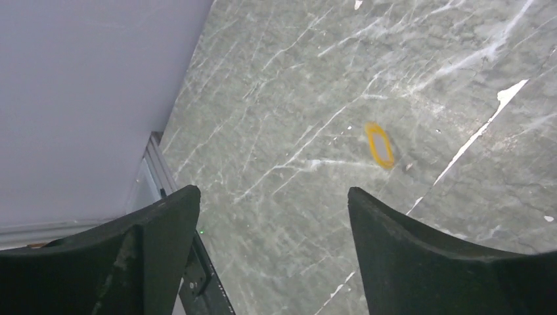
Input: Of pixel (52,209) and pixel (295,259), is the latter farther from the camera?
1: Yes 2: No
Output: 2
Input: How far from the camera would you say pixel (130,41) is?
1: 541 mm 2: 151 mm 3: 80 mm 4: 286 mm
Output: 1
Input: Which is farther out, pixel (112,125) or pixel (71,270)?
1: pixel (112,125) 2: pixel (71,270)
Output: 1
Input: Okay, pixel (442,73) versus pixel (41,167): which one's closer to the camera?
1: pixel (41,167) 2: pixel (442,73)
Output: 2
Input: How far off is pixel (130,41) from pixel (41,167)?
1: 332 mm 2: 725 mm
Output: 1
